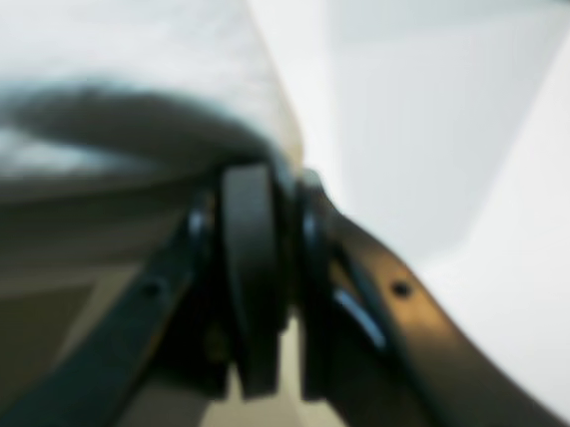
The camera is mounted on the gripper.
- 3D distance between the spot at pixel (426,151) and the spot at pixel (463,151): 2.3 centimeters
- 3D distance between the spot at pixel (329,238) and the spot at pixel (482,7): 35.8 centimeters
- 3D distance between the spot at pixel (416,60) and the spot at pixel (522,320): 17.7 centimeters
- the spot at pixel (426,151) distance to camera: 31.6 centimeters
